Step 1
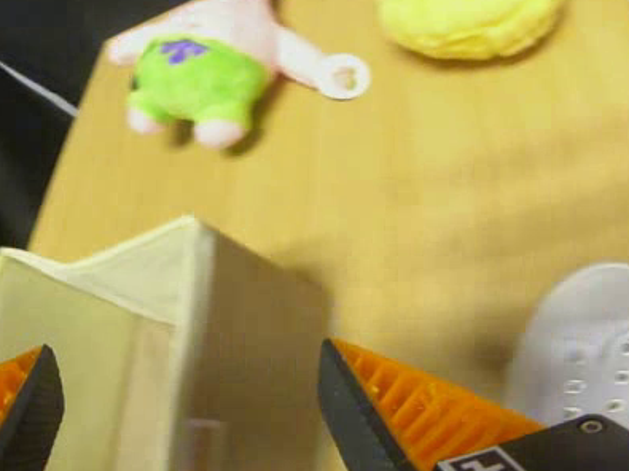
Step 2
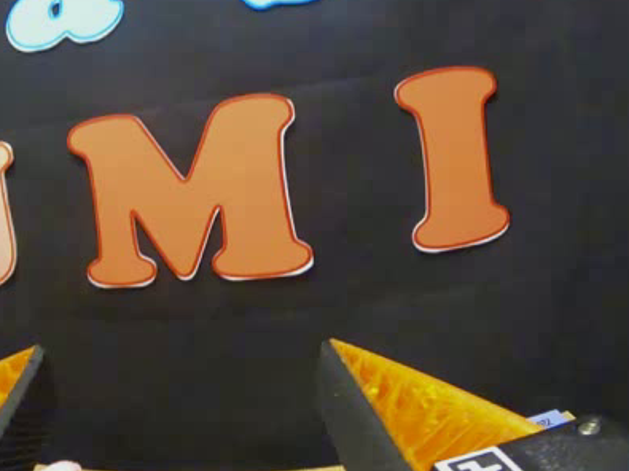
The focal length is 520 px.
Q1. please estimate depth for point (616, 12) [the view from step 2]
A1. 26.5 in

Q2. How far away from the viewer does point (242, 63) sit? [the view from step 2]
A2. 28.6 in

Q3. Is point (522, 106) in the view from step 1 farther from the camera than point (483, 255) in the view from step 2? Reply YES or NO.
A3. NO

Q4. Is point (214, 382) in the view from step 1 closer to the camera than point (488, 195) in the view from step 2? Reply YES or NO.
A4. YES

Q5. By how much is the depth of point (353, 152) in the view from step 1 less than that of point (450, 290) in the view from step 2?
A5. 11.9 in

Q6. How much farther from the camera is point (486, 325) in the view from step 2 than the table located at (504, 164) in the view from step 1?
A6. 15.1 in

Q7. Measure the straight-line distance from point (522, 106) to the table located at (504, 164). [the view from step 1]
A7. 2.3 in

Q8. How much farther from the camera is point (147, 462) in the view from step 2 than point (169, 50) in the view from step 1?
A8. 15.6 in

